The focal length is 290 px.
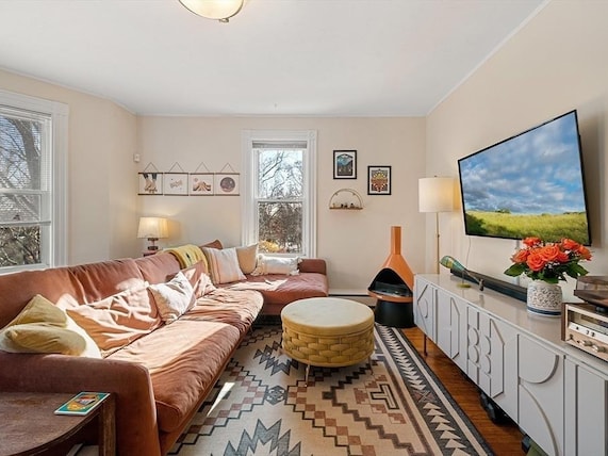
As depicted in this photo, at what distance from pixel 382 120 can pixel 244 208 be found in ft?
7.26

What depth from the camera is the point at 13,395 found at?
1.12 metres

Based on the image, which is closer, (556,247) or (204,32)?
(556,247)

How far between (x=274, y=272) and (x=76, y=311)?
2173 mm

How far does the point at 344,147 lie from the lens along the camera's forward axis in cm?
384

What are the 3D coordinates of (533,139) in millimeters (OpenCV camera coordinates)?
(1355, -524, 1624)

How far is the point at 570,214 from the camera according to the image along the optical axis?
4.78 ft

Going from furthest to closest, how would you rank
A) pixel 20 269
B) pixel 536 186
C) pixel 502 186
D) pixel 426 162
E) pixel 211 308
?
1. pixel 426 162
2. pixel 20 269
3. pixel 211 308
4. pixel 502 186
5. pixel 536 186

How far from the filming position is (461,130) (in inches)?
110

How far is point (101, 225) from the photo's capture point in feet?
11.3

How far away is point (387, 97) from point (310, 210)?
165 centimetres

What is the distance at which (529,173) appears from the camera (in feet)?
5.51

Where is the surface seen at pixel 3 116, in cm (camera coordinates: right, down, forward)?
(-286, -106, 284)

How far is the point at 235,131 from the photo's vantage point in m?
3.91

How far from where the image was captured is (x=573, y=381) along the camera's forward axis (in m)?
1.01

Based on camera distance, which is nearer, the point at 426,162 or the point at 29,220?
the point at 29,220

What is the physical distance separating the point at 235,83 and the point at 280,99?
1.87 ft

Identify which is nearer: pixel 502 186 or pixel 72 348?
pixel 72 348

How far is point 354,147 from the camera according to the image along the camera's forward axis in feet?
12.6

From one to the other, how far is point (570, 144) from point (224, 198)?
3532 mm

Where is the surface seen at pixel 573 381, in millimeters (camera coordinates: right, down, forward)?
(990, 564, 1008)

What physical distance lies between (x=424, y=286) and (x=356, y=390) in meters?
1.05

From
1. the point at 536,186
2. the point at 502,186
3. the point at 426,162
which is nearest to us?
the point at 536,186
